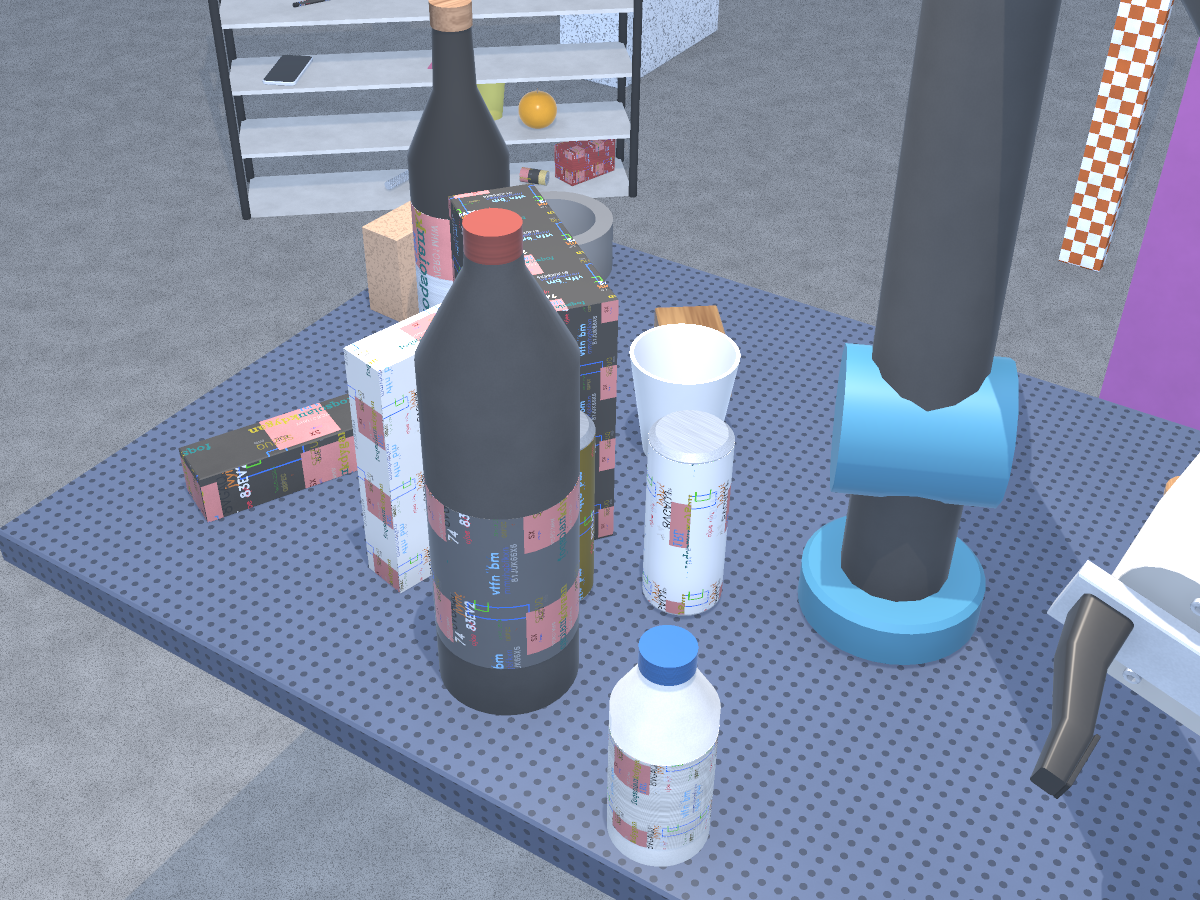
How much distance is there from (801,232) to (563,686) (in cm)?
227.4

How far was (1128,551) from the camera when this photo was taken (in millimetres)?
383

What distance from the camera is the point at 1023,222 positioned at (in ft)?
10.00

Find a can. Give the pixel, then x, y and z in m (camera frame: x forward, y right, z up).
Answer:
[687, 511], at (0.860, 0.054, -0.038)

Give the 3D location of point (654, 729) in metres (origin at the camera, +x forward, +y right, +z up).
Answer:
(0.703, 0.027, -0.141)

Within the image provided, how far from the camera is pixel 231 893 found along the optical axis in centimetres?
167.1

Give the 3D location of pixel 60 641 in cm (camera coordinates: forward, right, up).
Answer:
(200.1, -77.2, -27.4)

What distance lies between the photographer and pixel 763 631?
908 millimetres

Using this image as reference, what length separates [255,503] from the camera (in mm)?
1001

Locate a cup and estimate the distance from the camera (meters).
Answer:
(682, 364), 1.058 meters

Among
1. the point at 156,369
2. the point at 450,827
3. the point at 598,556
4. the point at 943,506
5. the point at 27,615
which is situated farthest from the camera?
the point at 156,369

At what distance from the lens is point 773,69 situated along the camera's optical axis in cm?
371.9

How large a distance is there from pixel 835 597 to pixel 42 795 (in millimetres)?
1292

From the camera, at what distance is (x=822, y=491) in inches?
40.33

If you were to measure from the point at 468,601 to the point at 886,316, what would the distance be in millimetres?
287

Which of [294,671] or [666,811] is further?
[294,671]

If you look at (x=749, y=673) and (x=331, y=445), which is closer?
(x=749, y=673)

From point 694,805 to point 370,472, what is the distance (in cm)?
30.1

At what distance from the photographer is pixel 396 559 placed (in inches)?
35.99
